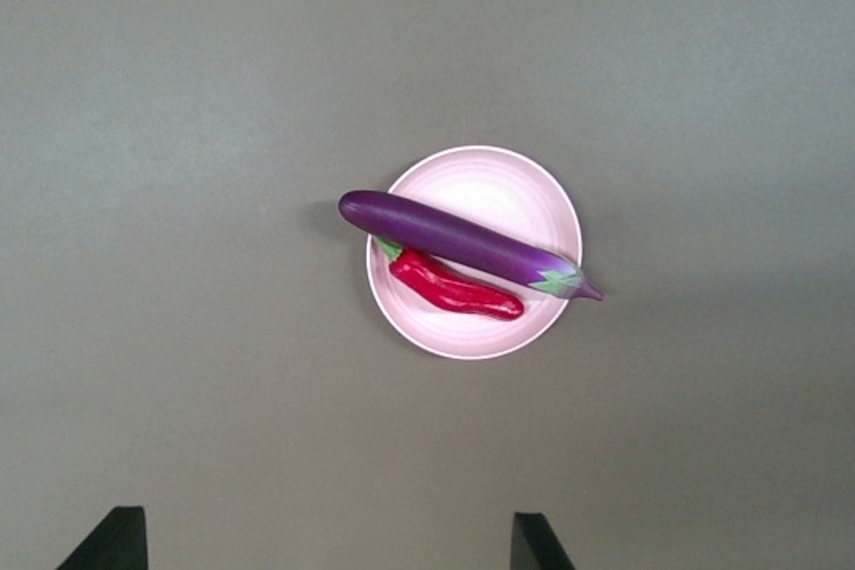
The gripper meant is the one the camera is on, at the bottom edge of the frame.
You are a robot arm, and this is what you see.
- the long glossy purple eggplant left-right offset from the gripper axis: right by 65 mm
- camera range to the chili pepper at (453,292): 564 mm
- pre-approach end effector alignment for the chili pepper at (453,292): right by 87 mm and up by 47 mm
